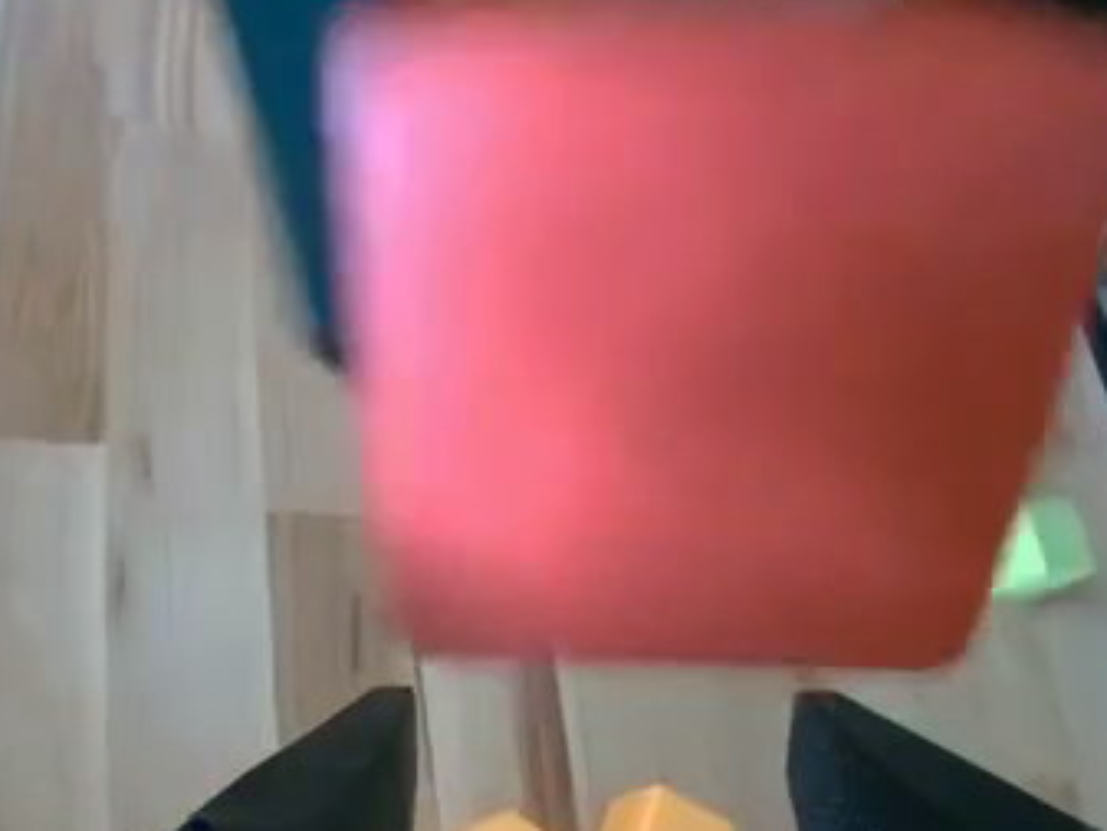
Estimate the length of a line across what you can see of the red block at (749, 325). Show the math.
Real span ≈ 3.2 cm
Edges: (346, 325), (1075, 325)
Apparent span = 1075 − 346 = 729 px
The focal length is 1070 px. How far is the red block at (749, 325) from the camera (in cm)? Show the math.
Depth = focal length × real span ÷ apparent span = 1070 × 3.2 ÷ 729 = 4.7 cm
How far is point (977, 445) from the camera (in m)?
0.05
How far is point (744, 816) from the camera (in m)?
0.34
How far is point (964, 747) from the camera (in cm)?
39.4
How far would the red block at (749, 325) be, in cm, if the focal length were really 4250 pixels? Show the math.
Depth = focal length × real span ÷ apparent span = 4250 × 3.2 ÷ 729 = 18.7 cm
